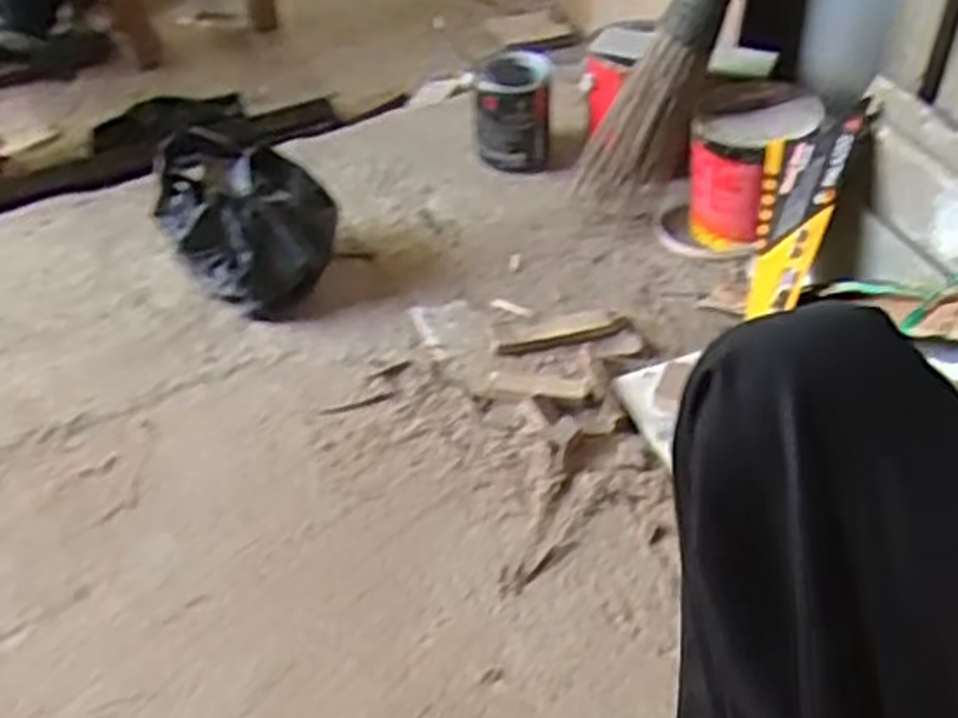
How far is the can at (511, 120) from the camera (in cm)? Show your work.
Opposite edges: (513, 50), (513, 174)
Real span ≈ 17.1 cm
Apparent span = 174 − 50 = 124 px
Focal length ≈ 1020 px
Depth = focal length × real span ÷ apparent span = 1020 × 17.1 ÷ 124 = 140.7 cm
